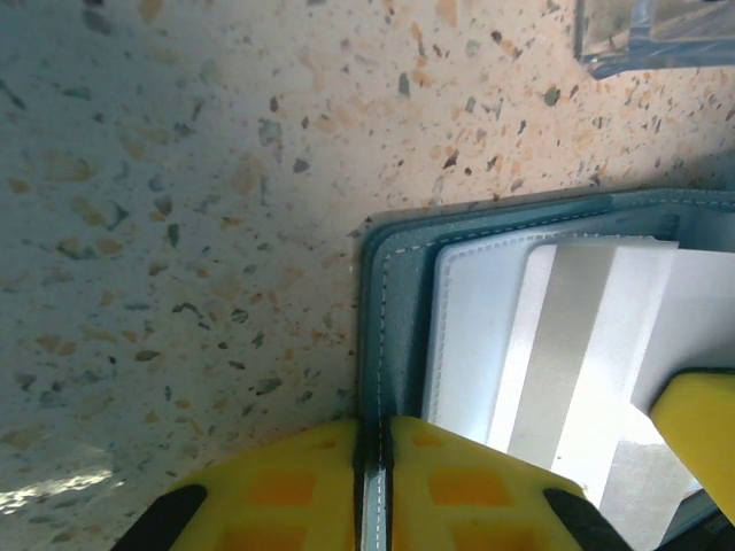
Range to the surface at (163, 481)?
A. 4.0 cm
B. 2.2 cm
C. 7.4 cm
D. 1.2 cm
C.

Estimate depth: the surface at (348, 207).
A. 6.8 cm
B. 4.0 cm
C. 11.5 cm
A.

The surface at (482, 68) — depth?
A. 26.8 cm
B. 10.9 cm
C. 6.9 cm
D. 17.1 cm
C.

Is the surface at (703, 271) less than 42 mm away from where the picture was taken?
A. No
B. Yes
A.

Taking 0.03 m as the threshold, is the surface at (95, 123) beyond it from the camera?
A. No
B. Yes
B.

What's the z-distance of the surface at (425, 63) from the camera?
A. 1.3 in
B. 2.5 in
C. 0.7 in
B.

